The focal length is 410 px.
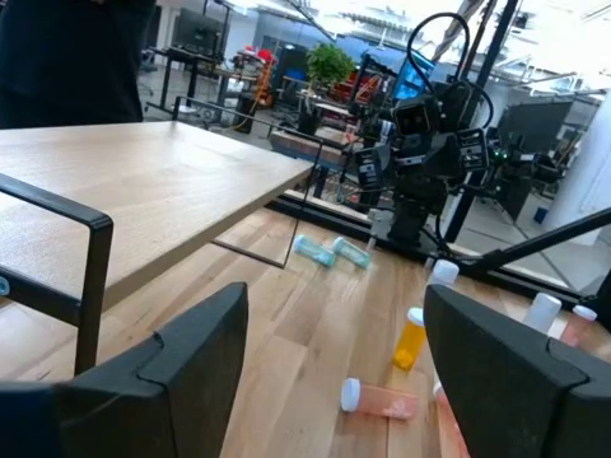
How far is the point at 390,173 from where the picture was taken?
0.645 metres

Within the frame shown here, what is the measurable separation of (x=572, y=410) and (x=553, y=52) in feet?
16.160

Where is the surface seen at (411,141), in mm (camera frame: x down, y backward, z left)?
(-129, -610, -157)

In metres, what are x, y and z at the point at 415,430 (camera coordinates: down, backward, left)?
(0.169, -0.342, -0.092)

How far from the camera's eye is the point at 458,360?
0.289 ft

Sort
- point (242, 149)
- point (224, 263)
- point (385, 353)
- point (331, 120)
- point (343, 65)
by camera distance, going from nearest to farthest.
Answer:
point (385, 353), point (242, 149), point (224, 263), point (343, 65), point (331, 120)

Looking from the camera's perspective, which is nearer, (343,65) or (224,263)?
(224,263)

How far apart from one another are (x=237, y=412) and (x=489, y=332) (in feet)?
0.898

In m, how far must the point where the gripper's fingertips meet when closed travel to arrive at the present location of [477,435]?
0.043

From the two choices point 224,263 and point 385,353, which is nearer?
point 385,353

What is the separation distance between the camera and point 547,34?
3979 millimetres

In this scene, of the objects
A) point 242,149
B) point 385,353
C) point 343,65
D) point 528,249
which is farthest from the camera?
point 343,65

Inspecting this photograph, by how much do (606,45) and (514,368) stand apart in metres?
4.975

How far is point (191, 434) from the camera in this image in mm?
65

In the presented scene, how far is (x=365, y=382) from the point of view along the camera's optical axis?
384mm

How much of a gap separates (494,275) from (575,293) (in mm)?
165

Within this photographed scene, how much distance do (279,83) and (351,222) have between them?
383.9 centimetres

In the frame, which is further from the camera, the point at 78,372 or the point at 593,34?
the point at 593,34

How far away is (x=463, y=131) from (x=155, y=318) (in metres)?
0.481

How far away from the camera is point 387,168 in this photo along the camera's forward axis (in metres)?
0.641

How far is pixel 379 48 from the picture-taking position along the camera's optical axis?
4053 millimetres

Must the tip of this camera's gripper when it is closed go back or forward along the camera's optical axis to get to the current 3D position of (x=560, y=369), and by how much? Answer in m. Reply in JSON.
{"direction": "back", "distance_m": 0.046}

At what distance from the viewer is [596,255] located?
3461 millimetres

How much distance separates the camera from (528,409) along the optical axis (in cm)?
6.7

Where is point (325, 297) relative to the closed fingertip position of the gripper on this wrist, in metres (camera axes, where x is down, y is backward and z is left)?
(0.065, -0.409, -0.014)

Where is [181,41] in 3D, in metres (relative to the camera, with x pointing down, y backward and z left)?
(-1.907, -4.184, 1.259)

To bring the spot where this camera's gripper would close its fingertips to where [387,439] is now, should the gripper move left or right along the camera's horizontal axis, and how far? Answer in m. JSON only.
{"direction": "right", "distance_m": 0.055}
